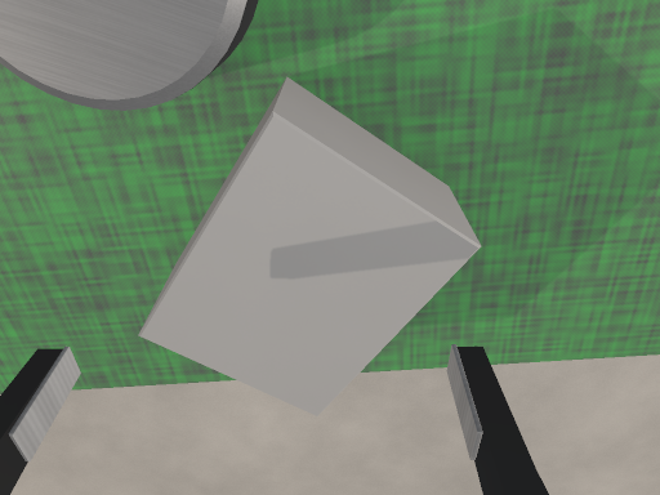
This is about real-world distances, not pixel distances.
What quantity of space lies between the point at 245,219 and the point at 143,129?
66 millimetres

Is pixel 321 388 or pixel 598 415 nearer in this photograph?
pixel 321 388

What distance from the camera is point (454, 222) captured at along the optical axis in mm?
147

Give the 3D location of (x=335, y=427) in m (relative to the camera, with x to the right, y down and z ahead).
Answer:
(0.003, 0.098, 0.258)

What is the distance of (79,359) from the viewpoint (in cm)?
23.2

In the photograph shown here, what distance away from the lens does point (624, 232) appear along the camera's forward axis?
195 millimetres

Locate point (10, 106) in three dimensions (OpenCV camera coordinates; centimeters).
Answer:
(-11.5, -5.1, 17.0)

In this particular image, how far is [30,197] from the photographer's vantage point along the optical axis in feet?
0.617

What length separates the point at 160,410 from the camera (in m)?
0.251

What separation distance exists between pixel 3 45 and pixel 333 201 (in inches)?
3.87

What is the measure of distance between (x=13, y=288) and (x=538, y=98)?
231mm

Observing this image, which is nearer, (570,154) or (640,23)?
(640,23)

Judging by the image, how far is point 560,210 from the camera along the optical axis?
19.0 cm

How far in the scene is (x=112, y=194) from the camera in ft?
0.614

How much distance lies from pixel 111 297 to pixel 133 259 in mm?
24

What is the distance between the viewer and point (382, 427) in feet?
0.845

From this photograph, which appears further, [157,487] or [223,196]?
[157,487]
